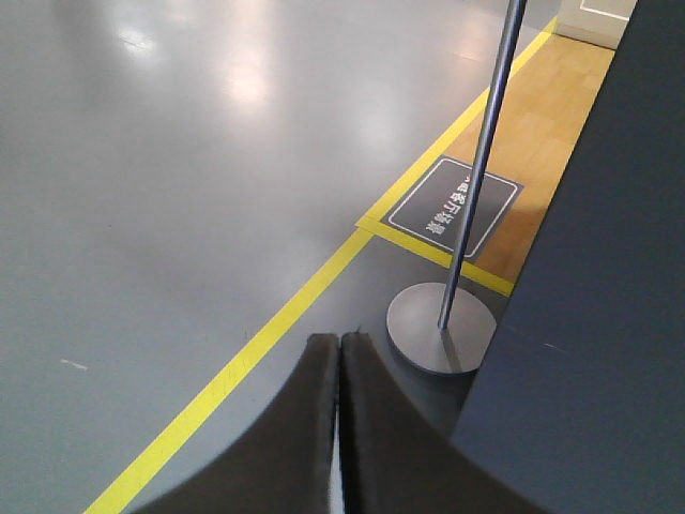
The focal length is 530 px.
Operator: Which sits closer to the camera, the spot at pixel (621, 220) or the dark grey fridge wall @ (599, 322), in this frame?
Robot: the spot at pixel (621, 220)
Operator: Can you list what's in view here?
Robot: A shiny grey floor with yellow lines, an orange-brown floor area, a dark label with white writing, a metal pole on a base, a dark panel, a pale object at the top edge, and black gripper fingers.
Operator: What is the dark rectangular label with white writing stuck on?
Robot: The floor
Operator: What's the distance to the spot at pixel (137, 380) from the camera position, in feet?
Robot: 3.8 feet
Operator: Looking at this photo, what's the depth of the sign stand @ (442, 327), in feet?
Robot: 4.0 feet
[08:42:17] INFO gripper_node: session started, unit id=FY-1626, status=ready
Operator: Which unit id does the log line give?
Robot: FY-1626
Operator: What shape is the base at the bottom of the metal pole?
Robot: Round, like a flat disc
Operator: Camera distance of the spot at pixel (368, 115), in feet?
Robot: 6.6 feet
